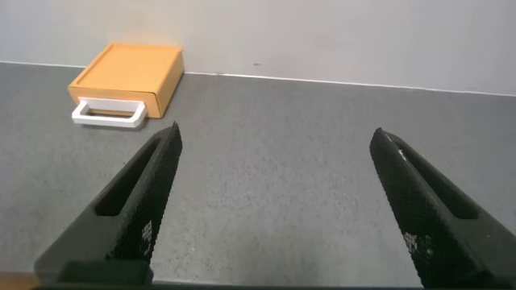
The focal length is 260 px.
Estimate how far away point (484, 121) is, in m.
0.654
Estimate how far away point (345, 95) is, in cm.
71.0
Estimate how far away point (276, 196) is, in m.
0.481
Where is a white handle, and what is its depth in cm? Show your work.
Position in the image: (97, 104)
Edges: (74, 110), (145, 115)
Apparent span = sqrt((145 - 74)^2 + (115 - 110)^2) = 71 px
Actual span ≈ 15.3 cm
Depth = focal length * actual span / apparent span = 260 * 15.3 / 71 = 56.0 cm
